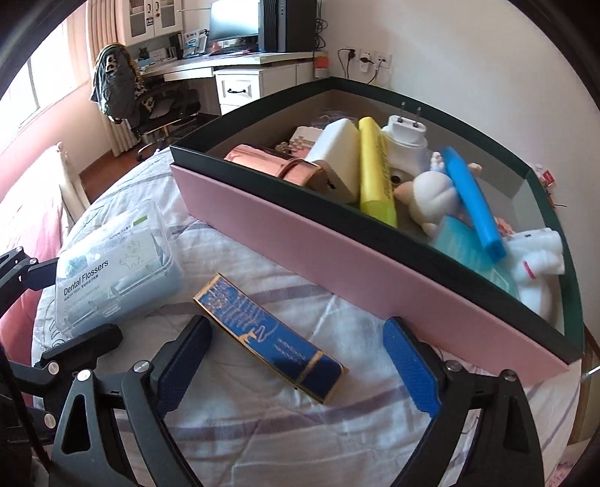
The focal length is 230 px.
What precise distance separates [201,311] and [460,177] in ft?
0.57

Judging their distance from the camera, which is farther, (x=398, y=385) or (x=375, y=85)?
(x=375, y=85)

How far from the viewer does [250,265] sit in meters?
0.13

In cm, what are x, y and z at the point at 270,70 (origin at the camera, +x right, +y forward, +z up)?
(-10.5, 74.4, 79.5)

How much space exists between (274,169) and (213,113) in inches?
89.68

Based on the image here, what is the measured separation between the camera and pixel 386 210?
12.2 centimetres

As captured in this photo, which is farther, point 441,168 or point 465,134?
point 465,134

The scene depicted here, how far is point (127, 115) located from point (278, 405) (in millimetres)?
1700

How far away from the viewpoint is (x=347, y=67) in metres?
0.92

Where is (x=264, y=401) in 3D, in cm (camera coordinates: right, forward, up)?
(-1.4, 9.0, -6.6)

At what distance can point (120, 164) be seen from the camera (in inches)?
58.71

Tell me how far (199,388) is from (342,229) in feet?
0.32

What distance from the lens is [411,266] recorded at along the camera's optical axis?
0.08m

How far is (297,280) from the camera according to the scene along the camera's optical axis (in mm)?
128

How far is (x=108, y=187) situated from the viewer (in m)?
1.31

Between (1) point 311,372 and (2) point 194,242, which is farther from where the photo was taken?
(2) point 194,242

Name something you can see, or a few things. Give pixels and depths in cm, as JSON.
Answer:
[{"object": "blue-and-gold box", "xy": [270, 339], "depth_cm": 9.7}, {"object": "pink bin", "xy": [338, 262], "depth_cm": 10.1}]

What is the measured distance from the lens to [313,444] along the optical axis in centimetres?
7.8
